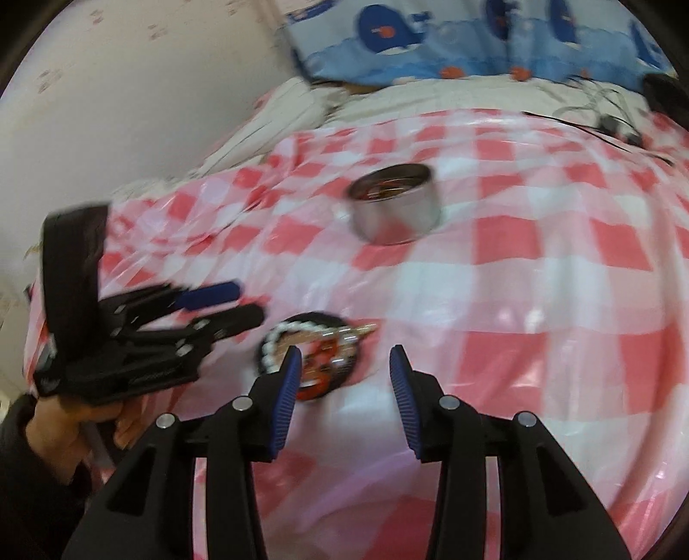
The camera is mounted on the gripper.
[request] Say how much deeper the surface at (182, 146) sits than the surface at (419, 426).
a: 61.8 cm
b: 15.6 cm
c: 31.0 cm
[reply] a: 61.8 cm
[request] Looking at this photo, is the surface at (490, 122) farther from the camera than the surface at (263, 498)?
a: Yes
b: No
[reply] a: Yes
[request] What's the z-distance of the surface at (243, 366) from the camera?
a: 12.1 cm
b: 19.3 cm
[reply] b: 19.3 cm
